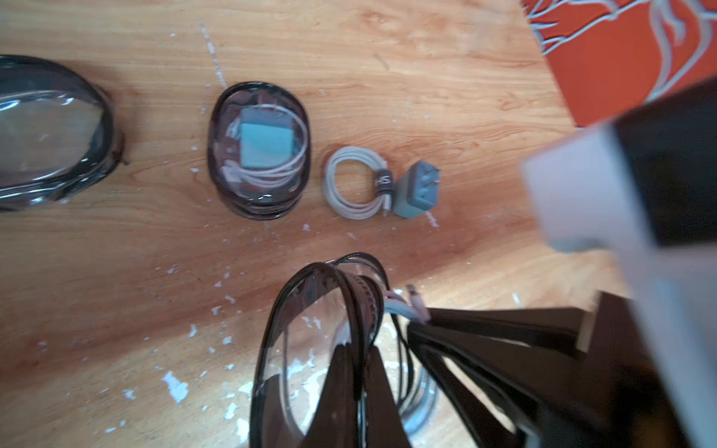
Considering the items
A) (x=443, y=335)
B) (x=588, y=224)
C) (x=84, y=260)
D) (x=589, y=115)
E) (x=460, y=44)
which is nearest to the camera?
(x=588, y=224)

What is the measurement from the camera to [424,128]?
0.316 m

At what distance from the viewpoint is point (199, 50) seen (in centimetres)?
23.4

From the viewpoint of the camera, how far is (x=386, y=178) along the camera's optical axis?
253 millimetres

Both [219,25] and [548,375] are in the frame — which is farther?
[219,25]

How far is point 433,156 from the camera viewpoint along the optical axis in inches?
12.14

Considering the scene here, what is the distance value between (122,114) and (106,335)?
153 mm

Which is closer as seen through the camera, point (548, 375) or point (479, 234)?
point (548, 375)

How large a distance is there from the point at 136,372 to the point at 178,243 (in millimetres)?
80

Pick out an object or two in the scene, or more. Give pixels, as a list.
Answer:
- empty clear-topped pouch (306,349)

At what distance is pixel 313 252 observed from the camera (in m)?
0.224

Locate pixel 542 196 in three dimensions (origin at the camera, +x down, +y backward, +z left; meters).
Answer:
(-0.005, -0.069, -0.050)

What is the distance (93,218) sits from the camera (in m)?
0.174

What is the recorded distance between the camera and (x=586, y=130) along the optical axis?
0.063m

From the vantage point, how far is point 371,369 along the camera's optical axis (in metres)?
0.076

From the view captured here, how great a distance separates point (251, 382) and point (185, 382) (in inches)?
1.65

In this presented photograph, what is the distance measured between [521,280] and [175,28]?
0.443 metres

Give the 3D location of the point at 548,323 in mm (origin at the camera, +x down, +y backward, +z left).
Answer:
(43, -108, -80)
